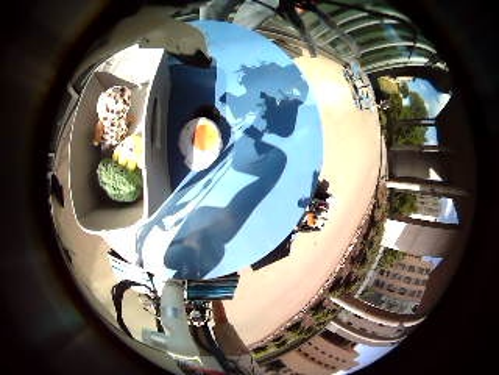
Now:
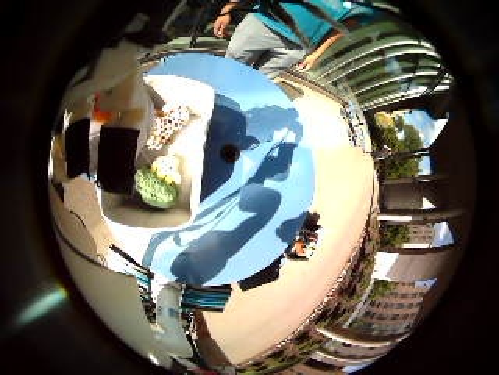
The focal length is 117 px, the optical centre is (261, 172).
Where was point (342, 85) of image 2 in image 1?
[340, 46]
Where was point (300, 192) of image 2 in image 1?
[307, 158]
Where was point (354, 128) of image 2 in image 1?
[359, 90]
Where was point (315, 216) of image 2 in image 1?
[325, 184]
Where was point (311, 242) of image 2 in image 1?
[322, 212]
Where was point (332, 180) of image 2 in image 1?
[340, 145]
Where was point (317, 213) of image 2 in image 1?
[326, 180]
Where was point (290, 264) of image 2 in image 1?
[302, 236]
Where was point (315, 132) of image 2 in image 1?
[318, 93]
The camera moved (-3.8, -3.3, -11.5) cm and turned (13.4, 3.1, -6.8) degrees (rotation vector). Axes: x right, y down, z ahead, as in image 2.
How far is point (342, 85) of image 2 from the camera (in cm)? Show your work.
In image 1: (340, 46)
Lens distortion: too large to triangulate
Depth by eye ≈ 284.9 cm
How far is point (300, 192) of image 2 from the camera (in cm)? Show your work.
In image 1: (307, 158)
Lens distortion: small
With the camera's turn undone = (307, 158) rotated by (-13.4, -3.1, 6.8) degrees = (300, 191)
Shift in y = 191 − 192 = -1 px, too small to triangulate
Depth by eye ≈ 61.5 cm
